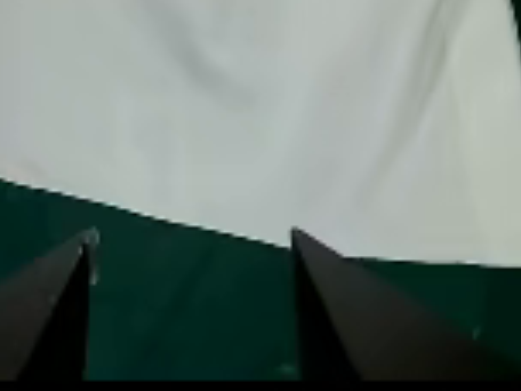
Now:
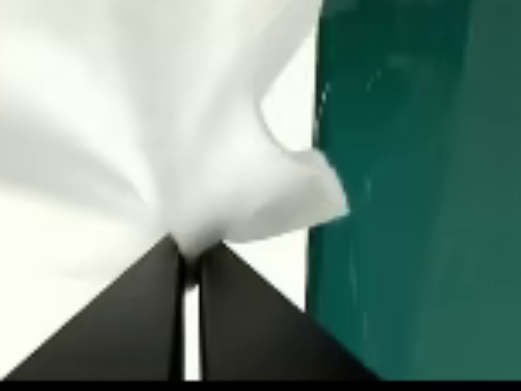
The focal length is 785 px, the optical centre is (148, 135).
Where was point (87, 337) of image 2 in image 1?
on the gripper
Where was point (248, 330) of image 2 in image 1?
on the gripper
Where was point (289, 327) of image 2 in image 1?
on the gripper
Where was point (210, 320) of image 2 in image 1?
on the gripper
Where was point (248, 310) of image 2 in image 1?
on the gripper
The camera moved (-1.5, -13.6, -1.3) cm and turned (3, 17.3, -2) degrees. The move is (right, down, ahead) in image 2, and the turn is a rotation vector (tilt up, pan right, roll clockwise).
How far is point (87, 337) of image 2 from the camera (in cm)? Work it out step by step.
Match in image 1: it moves with the camera, so can't triangulate
Depth: about 11.6 cm
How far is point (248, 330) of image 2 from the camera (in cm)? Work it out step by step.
Match in image 1: it moves with the camera, so can't triangulate
Depth: about 12.1 cm
